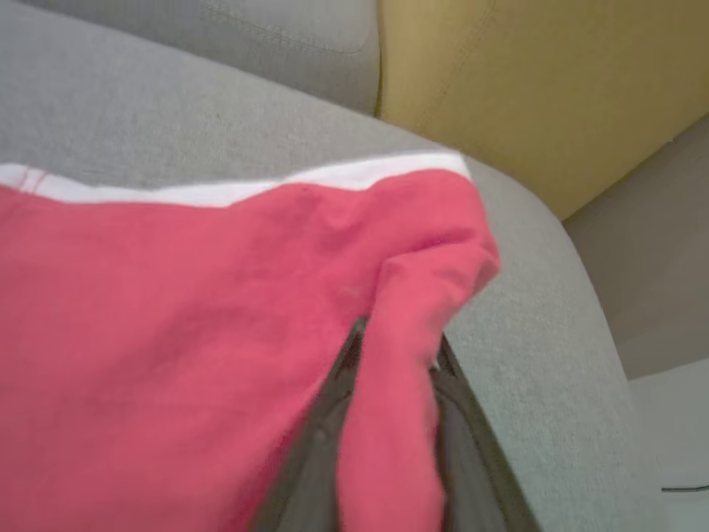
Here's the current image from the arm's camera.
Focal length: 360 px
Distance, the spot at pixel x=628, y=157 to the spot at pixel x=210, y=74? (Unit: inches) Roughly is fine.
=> Approx. 17 inches.
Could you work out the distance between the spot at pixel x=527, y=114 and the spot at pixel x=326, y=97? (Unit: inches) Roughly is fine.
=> Approx. 8 inches.
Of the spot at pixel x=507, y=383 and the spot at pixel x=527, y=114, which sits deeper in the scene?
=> The spot at pixel x=527, y=114.
